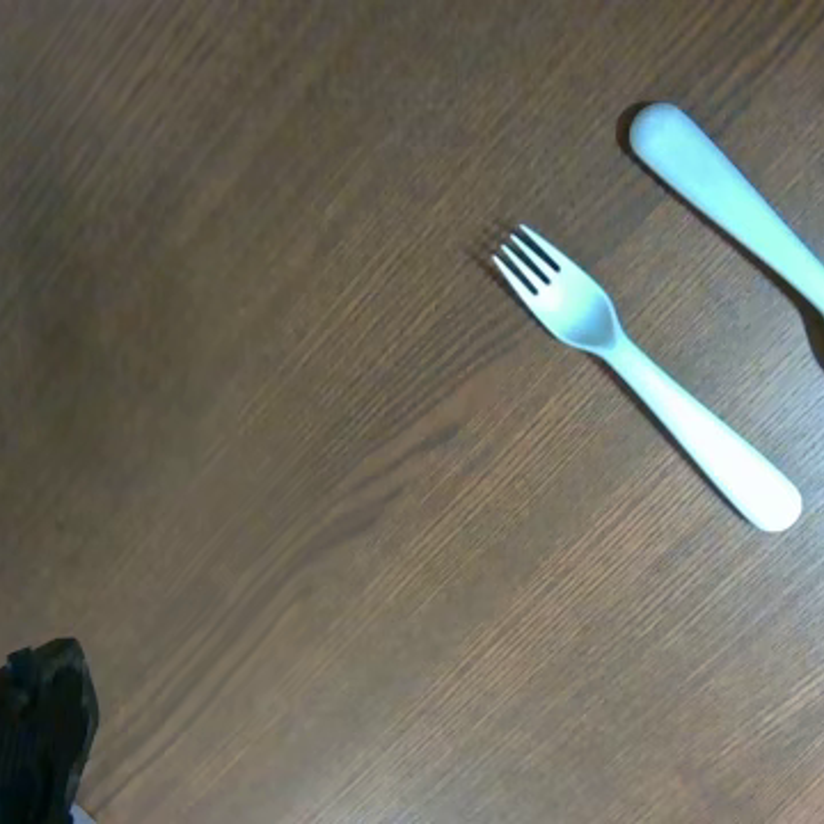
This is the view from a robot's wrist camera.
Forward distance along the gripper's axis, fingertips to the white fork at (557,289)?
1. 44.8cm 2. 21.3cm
2. 21.3cm
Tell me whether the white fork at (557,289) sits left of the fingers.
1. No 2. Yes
1. No
